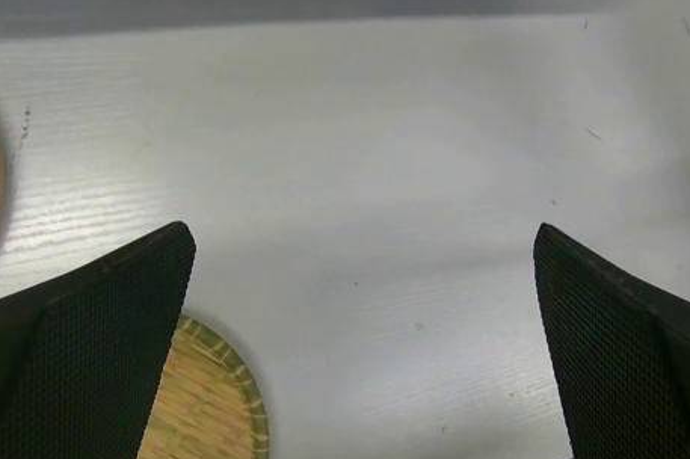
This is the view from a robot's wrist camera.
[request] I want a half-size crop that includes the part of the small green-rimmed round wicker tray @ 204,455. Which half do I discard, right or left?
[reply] right
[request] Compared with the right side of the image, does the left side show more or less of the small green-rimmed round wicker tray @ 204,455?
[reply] more
